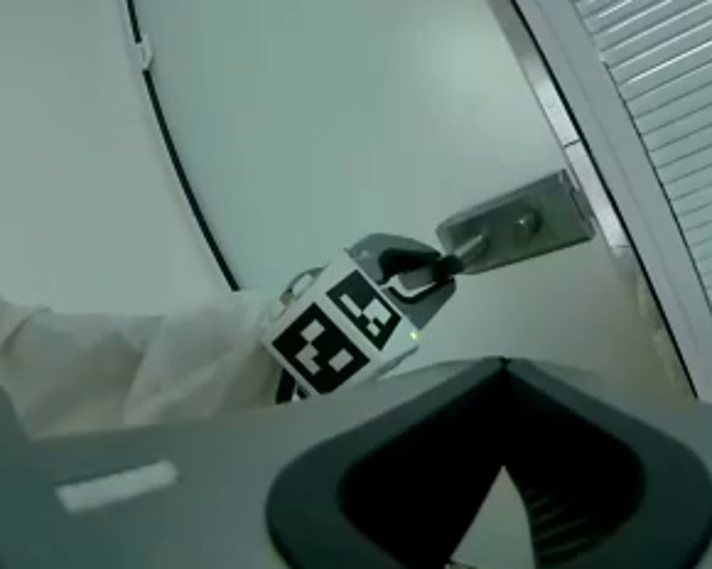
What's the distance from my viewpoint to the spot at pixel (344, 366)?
10.1 in.
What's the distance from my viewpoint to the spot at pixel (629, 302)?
16.4 in.
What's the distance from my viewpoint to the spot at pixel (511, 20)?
13.4 in.
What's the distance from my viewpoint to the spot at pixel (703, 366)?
14.2 in.
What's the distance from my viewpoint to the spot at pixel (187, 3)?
27.9 in.
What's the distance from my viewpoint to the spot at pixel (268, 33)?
23.0 in.
